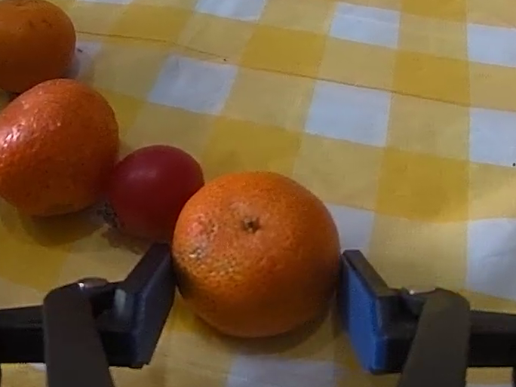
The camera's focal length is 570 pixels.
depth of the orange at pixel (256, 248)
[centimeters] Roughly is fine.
approx. 13cm
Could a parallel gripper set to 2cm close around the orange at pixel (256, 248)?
no
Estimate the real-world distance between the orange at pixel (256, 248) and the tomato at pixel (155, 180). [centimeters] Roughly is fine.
approx. 5cm
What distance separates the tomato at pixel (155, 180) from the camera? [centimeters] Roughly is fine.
approx. 17cm
